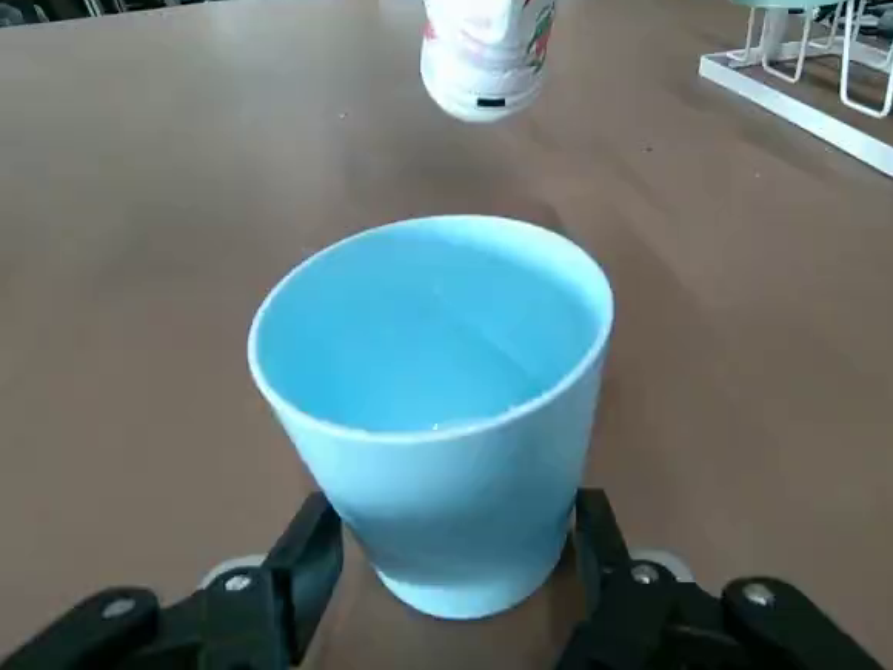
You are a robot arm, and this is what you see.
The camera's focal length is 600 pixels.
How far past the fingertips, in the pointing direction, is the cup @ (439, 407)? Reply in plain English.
The fingertips would come level with the cup @ (439, 407) after a forward move of 28 millimetres.
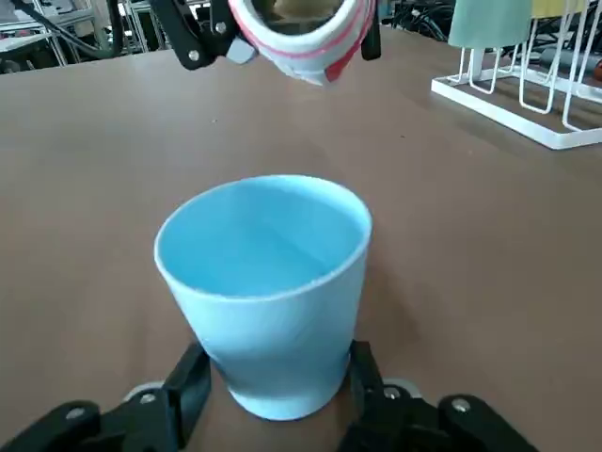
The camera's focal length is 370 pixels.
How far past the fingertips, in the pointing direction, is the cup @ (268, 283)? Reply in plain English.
The fingertips would come level with the cup @ (268, 283) after a forward move of 25 millimetres.
